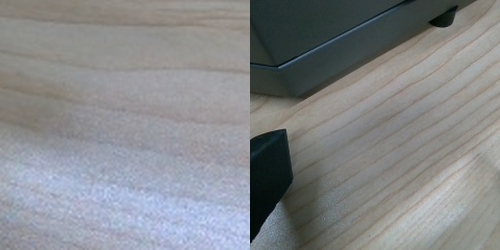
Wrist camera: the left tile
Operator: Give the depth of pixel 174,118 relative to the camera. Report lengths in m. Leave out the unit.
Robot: 0.064
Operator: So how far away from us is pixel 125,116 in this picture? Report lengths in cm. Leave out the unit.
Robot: 6.4
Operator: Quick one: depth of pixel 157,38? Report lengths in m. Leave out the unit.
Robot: 0.072
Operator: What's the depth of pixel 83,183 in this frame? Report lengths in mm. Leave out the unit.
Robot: 58
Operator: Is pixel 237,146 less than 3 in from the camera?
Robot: Yes
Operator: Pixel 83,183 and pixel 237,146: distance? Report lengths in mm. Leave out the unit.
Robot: 21
